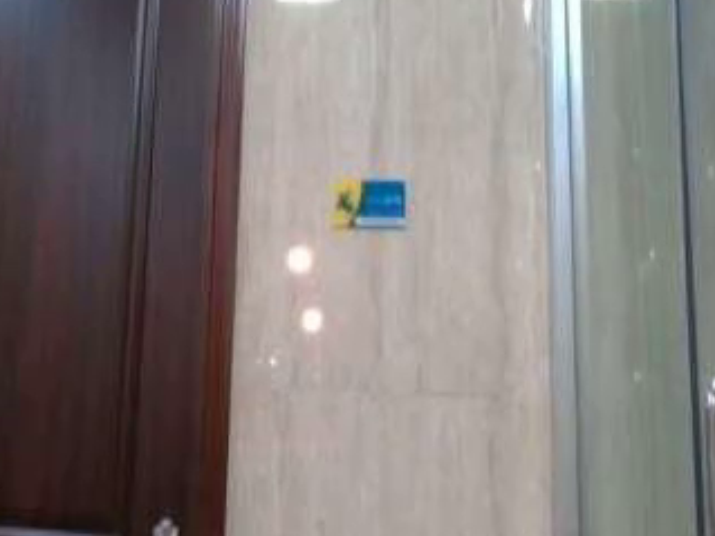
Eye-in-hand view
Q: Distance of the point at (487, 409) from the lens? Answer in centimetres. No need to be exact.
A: Depth: 120 cm.
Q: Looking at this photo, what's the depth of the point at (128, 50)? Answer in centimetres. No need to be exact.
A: About 141 cm from the camera.
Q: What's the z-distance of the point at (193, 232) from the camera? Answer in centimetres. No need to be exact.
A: Approximately 133 cm.
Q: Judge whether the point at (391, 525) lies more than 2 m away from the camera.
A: No
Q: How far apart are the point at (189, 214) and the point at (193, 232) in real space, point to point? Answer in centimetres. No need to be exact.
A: It's about 3 cm.
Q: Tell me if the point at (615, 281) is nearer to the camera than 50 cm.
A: No
